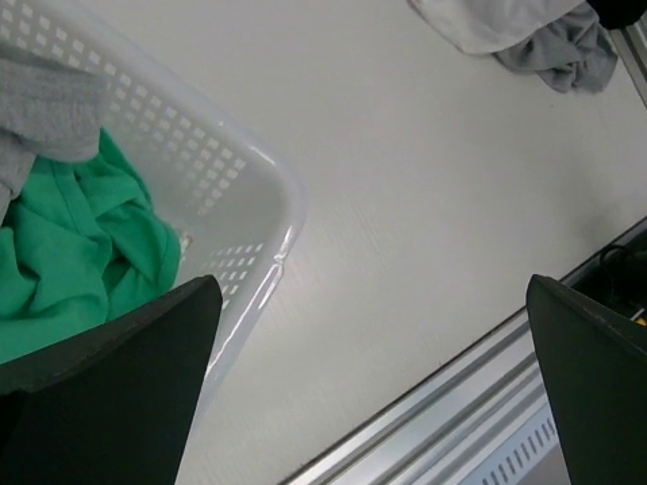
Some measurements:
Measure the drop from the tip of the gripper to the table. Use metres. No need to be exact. The drop is 0.28 m.
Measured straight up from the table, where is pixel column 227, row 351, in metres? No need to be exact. It's 0.10 m up.
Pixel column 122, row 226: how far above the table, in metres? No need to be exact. It's 0.06 m up.
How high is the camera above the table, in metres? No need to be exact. The camera is at 0.41 m.
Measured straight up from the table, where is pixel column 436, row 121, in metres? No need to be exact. Its height is 0.00 m.
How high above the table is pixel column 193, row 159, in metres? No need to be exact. Its height is 0.07 m.
